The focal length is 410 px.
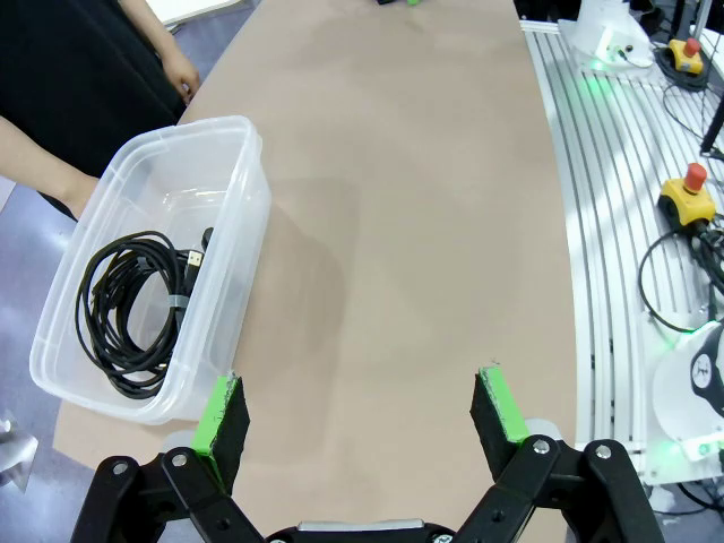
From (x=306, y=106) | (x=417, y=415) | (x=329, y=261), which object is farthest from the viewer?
(x=306, y=106)

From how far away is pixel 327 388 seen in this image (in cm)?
38.3

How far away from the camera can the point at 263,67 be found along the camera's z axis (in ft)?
2.20

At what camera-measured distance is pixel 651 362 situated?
0.46 m

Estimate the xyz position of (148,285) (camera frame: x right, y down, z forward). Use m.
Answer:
(-0.268, 0.009, 0.469)

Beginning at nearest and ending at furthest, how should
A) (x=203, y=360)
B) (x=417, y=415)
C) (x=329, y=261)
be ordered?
(x=203, y=360) → (x=417, y=415) → (x=329, y=261)

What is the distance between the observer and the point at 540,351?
1.192 ft

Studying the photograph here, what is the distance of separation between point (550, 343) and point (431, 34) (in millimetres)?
575

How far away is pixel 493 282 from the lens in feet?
1.33

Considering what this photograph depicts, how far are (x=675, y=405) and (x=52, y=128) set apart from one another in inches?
39.61

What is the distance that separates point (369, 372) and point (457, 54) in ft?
1.74

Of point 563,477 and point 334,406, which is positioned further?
point 334,406

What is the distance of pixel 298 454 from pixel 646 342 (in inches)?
18.85

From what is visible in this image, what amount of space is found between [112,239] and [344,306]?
30.1 centimetres

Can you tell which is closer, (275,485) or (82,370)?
(275,485)

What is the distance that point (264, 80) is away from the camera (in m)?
0.65

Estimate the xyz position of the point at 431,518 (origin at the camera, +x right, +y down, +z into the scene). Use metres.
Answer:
(0.060, 0.208, 0.310)

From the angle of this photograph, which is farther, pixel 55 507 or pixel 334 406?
pixel 55 507

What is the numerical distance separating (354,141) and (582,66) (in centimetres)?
61.8

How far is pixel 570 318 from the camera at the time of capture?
14.64 inches

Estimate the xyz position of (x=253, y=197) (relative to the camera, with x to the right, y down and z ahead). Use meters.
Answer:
(-0.116, -0.087, 0.425)

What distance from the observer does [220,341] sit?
369 millimetres

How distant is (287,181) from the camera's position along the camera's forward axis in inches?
20.34
